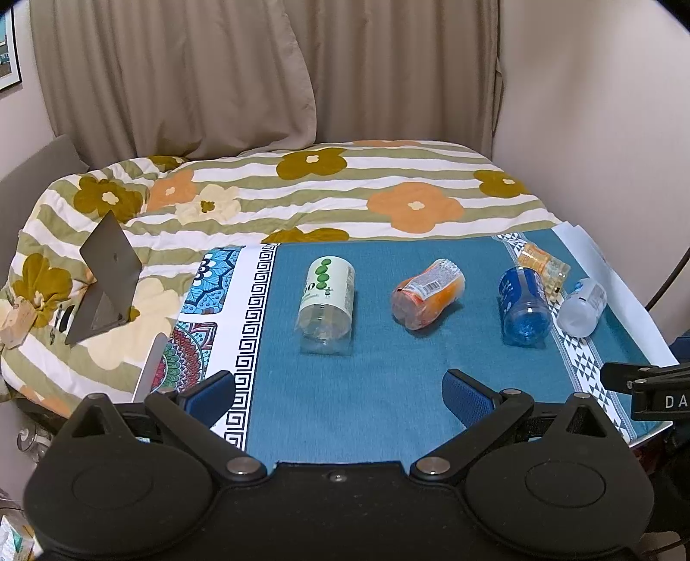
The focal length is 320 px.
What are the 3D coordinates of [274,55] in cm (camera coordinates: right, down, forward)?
(-27.0, -100.9, 103.3)

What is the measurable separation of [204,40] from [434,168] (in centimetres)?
114.7

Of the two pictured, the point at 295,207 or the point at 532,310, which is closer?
the point at 532,310

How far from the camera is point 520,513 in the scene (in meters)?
0.041

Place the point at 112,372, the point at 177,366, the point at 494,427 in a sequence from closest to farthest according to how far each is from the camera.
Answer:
the point at 494,427
the point at 177,366
the point at 112,372

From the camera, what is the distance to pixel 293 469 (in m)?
0.060

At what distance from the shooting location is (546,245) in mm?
510

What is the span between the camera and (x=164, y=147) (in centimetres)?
134.9

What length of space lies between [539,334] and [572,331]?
0.078 meters

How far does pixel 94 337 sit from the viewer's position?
2.040 feet

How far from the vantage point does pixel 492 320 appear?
0.399 m

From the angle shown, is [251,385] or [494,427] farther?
[251,385]

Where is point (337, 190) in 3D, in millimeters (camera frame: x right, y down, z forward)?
(-8, -355, 1013)

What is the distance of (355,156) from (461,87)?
74.0 centimetres

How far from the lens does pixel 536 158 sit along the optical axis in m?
1.063

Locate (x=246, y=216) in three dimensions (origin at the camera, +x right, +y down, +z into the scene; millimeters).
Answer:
(-297, -263, 973)

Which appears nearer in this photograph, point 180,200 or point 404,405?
point 404,405

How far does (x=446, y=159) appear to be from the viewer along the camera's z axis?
117.3cm

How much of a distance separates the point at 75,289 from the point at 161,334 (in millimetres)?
701

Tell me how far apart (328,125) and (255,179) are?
546 millimetres

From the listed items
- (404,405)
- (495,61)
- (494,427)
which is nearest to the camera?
(494,427)

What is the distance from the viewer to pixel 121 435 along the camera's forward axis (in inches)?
2.48

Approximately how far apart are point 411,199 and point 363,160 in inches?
11.71
